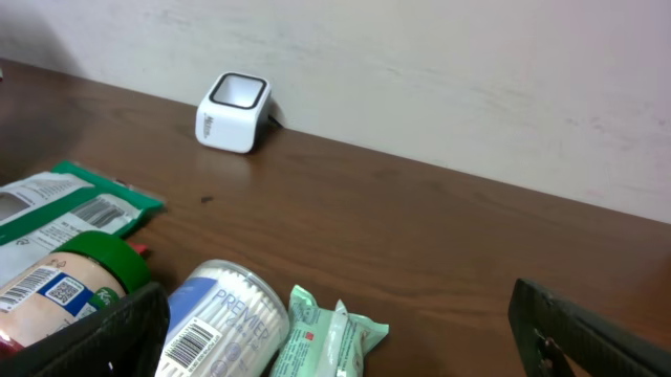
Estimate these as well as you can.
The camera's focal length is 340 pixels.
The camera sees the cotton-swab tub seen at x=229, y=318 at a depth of 7.6 inches.
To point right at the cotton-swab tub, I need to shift 2.3 inches to the left and 3.1 inches down.
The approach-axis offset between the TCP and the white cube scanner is 16.7 inches.
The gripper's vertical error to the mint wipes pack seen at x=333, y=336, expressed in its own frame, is 4.9 inches down.
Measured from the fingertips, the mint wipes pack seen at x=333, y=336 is 6.3 inches away.
